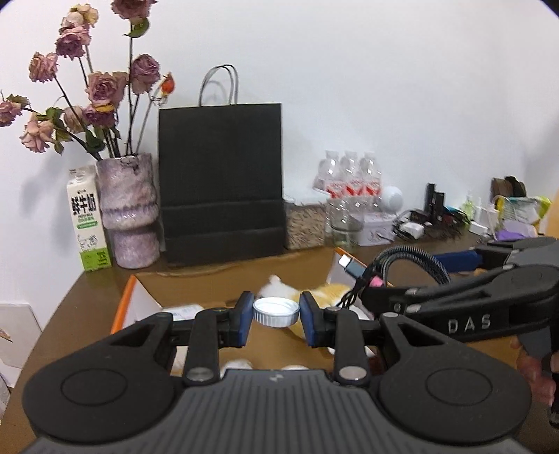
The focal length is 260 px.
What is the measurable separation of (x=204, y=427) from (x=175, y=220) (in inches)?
19.90

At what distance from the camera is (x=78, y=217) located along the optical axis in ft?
1.466

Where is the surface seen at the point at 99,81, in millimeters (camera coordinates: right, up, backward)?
(-286, 243, -291)

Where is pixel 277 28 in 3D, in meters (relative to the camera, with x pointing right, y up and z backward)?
(0.000, 0.523, -0.516)

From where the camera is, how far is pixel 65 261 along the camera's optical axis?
55.1 centimetres

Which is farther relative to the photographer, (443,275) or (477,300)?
(443,275)

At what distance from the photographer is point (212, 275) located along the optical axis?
37.6 cm

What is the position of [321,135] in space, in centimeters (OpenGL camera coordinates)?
(11.4, 25.7, -64.3)

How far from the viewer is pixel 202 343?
0.243 ft

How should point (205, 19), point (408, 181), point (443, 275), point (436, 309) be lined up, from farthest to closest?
point (408, 181) > point (205, 19) > point (443, 275) > point (436, 309)

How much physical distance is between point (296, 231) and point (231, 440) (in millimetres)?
557

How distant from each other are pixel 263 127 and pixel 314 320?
1.506 ft

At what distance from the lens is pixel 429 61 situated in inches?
25.27

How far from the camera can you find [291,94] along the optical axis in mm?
588

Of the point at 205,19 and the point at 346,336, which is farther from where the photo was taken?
the point at 205,19

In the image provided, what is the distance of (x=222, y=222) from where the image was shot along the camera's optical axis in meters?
0.531

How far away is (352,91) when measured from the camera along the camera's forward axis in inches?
24.49

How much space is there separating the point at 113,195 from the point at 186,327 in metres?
0.463

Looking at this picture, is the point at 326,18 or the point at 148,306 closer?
the point at 148,306

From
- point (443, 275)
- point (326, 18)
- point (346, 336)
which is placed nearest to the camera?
point (346, 336)

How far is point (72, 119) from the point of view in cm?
37.6

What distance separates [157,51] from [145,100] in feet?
0.434

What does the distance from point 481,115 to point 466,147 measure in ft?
0.683
